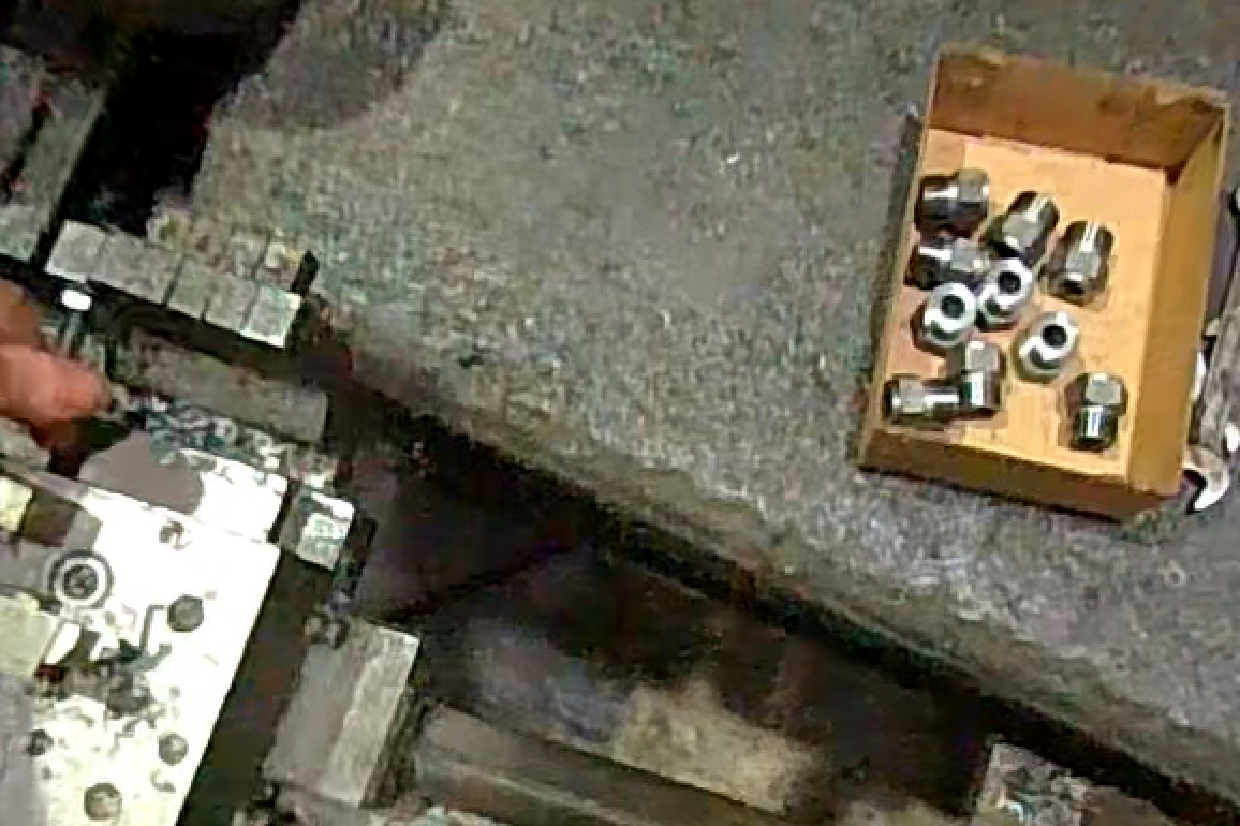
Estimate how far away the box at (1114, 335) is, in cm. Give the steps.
Edge pixels: (1084, 69), (1005, 499)
True size ~ 17.1 cm
Size in pixels = sqrt((1084 - 1005)**2 + (499 - 69)**2) = 437 px
Focal length ~ 1220 px
Depth = focal length * true size / size in pixels = 1220 * 17.1 / 437 = 47.7 cm
